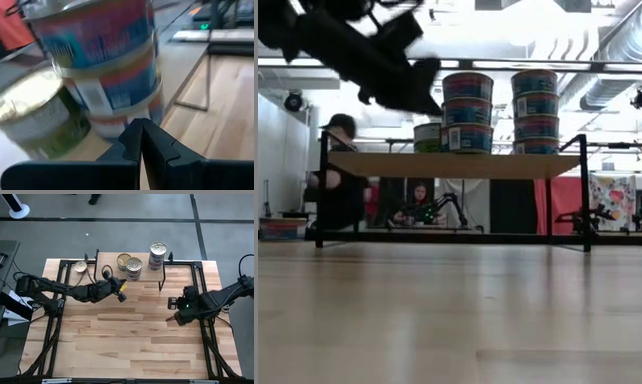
Please report the left/right offset of the single green-labelled tin near (35,119) from the gripper. Answer in m. Answer: left 0.088
